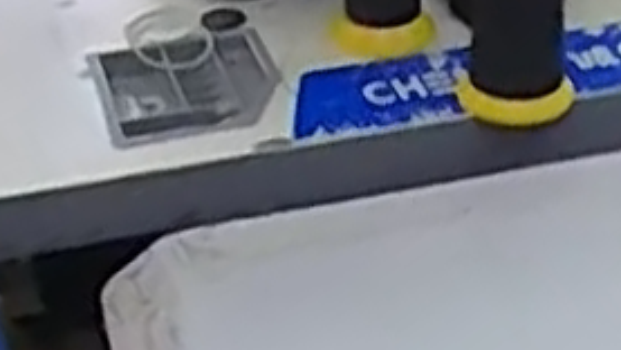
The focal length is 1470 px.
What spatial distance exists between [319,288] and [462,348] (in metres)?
0.100

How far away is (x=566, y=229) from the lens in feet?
2.451

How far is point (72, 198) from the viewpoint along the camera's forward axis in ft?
2.324

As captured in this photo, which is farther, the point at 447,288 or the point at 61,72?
the point at 61,72

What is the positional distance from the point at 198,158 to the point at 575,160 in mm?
192

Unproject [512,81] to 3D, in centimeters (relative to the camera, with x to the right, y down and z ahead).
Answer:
(10.5, -4.8, 75.5)

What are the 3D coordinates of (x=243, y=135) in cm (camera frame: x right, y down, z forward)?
(-3.4, -2.0, 75.6)

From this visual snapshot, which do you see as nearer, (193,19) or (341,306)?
(341,306)

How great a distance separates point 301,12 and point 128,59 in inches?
4.18

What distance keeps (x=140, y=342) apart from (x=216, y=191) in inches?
3.87

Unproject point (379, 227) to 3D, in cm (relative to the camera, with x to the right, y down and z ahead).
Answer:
(3.4, 2.6, 71.3)

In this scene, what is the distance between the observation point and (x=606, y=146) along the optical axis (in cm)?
76.1

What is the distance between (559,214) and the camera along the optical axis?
0.740 meters

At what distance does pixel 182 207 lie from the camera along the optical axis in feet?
2.394

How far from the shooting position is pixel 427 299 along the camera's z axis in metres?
0.745

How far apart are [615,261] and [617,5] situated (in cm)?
17.8

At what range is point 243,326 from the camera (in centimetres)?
72.6

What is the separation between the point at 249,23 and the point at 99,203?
0.183 meters

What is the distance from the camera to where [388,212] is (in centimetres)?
71.8

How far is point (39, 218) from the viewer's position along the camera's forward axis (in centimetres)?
71.1
